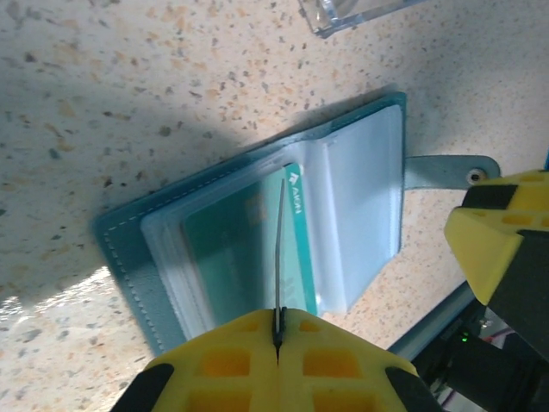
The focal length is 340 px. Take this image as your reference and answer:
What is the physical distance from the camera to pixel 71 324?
10.2 centimetres

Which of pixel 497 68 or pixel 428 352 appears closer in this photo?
pixel 497 68

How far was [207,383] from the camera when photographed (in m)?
0.057

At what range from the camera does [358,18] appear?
0.146m

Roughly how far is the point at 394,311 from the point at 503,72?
0.710 ft

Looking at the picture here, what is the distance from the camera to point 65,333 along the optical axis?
0.101m

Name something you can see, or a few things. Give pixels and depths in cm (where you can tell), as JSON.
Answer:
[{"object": "clear tray", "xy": [343, 15]}, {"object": "card holder", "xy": [360, 189], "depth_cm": 16.1}, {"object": "teal card", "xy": [235, 249], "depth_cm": 12.3}, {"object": "table", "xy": [127, 85], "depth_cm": 9.4}]

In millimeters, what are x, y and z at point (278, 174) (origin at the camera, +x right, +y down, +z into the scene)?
(2, -12, 129)

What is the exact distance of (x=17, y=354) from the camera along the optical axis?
94mm

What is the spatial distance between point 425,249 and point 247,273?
190 mm

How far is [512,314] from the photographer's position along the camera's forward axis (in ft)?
0.434

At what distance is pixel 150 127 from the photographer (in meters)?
0.101

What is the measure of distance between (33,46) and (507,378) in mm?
415

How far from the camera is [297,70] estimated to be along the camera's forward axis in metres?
0.133

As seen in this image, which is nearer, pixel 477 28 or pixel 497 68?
pixel 477 28

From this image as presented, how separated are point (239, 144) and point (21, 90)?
6.6 centimetres

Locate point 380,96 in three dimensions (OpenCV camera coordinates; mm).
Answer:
(55, -57, 173)

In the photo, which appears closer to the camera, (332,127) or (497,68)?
(332,127)
